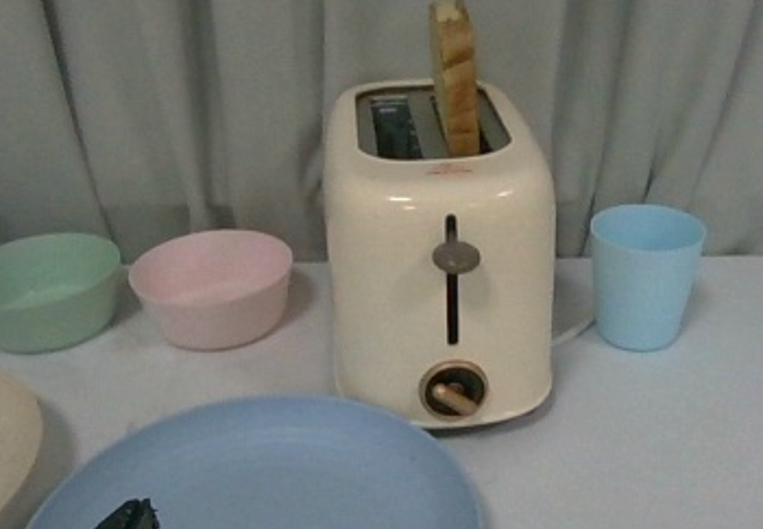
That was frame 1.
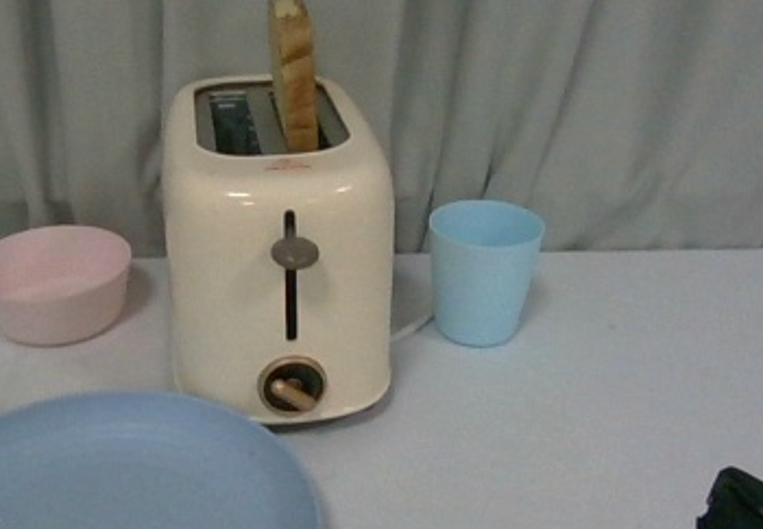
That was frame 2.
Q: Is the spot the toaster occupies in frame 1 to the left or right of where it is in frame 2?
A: right
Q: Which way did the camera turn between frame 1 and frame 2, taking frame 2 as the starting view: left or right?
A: left
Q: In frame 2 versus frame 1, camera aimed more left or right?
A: right
